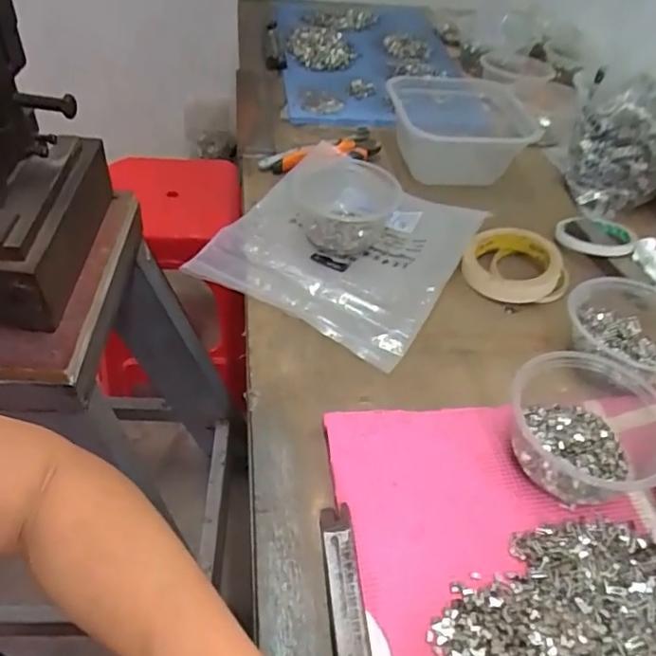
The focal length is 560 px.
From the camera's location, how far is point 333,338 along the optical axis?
0.51m

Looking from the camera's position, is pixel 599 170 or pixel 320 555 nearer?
pixel 320 555

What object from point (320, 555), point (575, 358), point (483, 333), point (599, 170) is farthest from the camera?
point (599, 170)

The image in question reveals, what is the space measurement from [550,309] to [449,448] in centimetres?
22.0

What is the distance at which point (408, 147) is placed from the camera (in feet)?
2.29

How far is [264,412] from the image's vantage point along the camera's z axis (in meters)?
0.46

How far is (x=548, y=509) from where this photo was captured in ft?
1.34

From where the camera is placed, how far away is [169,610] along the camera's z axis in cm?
28.2

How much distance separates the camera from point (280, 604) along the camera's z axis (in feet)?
1.18

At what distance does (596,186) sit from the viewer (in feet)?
2.27

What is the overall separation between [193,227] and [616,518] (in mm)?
949

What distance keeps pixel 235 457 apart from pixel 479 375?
0.72 m

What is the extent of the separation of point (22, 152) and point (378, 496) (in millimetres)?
430

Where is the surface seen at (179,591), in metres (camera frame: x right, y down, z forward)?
(-0.077, 0.136, 0.293)

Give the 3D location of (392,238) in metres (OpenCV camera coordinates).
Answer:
(0.072, -0.099, 0.625)

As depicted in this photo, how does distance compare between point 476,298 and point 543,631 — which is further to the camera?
point 476,298

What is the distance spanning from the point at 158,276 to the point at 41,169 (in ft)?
0.82

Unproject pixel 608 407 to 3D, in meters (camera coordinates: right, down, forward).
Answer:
(0.237, 0.067, 0.478)

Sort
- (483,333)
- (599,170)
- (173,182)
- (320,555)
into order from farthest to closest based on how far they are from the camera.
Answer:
(173,182)
(599,170)
(483,333)
(320,555)

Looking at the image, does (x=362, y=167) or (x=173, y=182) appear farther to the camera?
(x=173, y=182)

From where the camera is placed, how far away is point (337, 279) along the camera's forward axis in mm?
573

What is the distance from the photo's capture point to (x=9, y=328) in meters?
0.54

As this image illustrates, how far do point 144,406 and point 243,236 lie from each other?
594 millimetres
